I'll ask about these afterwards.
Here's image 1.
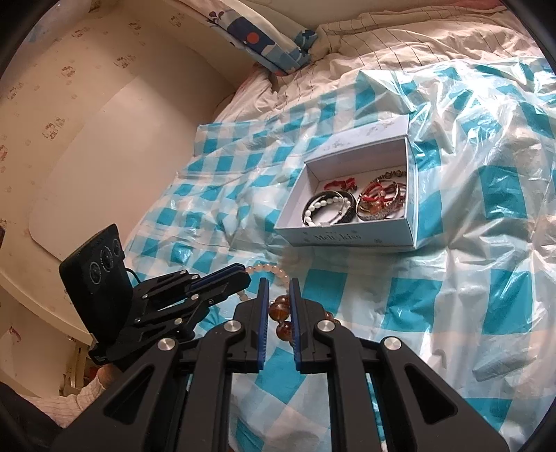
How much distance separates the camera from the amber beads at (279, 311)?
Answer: 11.2 cm
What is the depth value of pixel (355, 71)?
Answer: 42.8 cm
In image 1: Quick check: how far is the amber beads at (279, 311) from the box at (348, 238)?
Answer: 15.1 cm
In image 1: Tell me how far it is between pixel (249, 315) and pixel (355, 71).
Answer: 62.0 cm
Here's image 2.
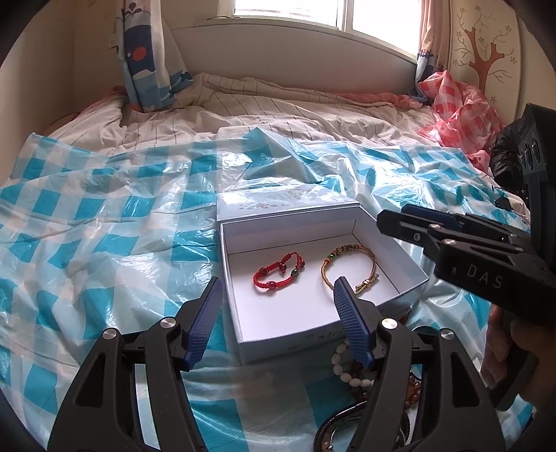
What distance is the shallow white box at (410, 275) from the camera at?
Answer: 18.7 cm
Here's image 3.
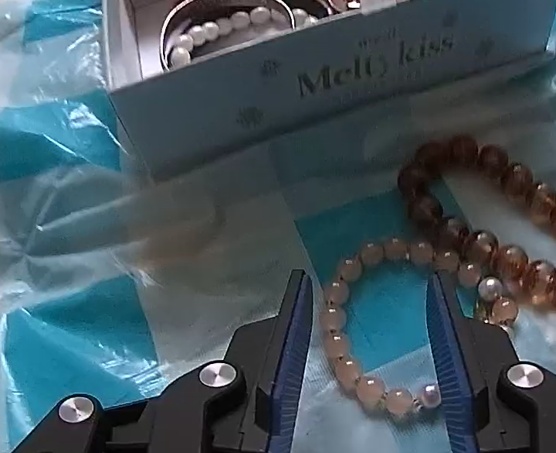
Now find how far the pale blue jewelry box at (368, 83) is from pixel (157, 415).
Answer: 13.1 cm
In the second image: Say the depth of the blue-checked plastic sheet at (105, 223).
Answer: 26.2 cm
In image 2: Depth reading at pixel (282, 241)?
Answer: 26.1 cm
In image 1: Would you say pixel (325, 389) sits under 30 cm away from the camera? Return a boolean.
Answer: true
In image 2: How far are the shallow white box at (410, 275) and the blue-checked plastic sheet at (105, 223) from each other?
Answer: 42.4 cm
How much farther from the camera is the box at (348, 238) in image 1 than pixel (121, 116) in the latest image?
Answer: 9.5 cm
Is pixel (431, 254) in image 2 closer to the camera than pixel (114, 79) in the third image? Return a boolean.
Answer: true
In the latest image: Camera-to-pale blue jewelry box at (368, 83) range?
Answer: 16.1 cm
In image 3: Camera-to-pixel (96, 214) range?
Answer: 16.5 cm
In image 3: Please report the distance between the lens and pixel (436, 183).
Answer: 16.4 cm
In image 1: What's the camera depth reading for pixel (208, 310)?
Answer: 16.1 cm
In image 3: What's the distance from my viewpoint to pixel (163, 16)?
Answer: 23.1 cm
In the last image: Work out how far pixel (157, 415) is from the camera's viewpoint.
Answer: 7.4 cm
